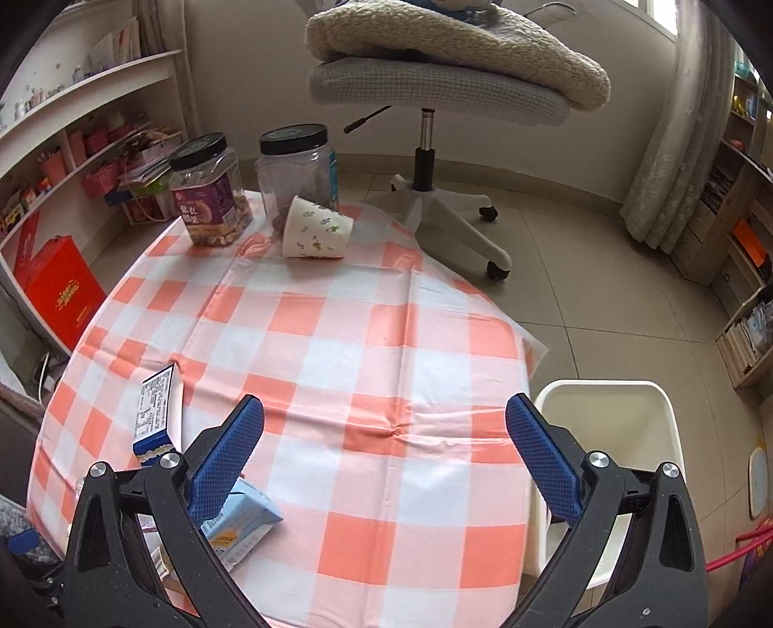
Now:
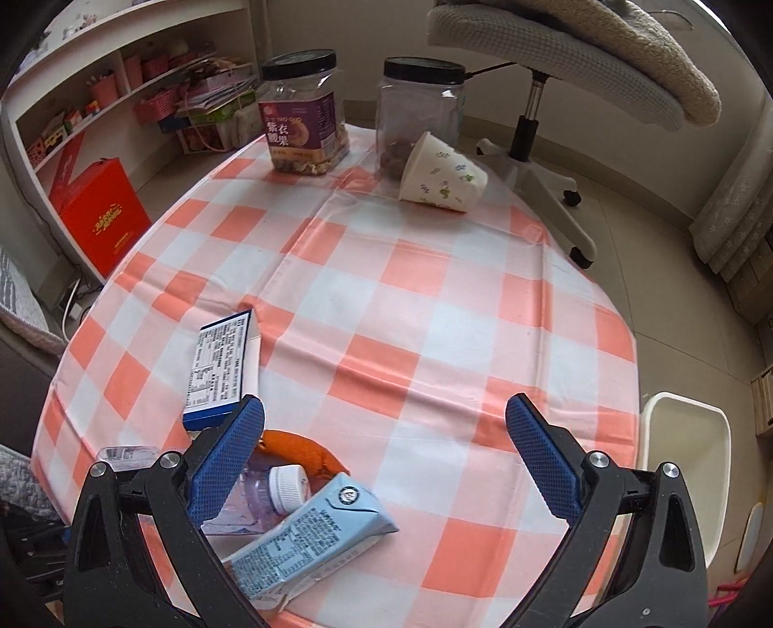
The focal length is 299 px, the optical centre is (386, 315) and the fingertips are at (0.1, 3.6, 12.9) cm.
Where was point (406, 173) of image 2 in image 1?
[284, 234]
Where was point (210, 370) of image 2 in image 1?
[149, 410]
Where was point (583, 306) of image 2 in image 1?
[455, 318]
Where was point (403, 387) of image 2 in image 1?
[284, 410]
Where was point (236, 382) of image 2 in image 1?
[164, 416]
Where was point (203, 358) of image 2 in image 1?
[144, 403]
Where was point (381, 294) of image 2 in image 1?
[268, 340]
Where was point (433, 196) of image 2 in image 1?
[309, 250]
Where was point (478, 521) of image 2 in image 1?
[355, 515]
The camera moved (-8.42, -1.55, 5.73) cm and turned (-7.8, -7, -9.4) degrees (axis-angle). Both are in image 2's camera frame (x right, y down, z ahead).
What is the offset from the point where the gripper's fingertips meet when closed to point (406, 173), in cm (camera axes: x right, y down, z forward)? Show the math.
Same point in image 1: (284, 234)
Lens distortion: too large to triangulate
Depth by eye ≈ 28.7 cm
Right of the camera ≈ 2.1 cm
Down from the camera ≈ -14.9 cm
Offset = (right, down, depth) - fingertips = (2.1, -14.9, 28.7) - (0.1, 3.6, 12.9) = (2.0, -18.5, 15.8) cm
Between the fingers? no
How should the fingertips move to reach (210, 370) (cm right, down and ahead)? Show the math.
Same point in image 1: (149, 410)
Lens distortion: too large to triangulate
Depth by eye ≈ 18.9 cm
Right of the camera ≈ -13.0 cm
Down from the camera ≈ 4.0 cm
Offset = (right, down, depth) - fingertips = (-13.0, 4.0, 18.9) - (0.1, 3.6, 12.9) = (-13.1, 0.4, 6.0) cm
Between the fingers? no
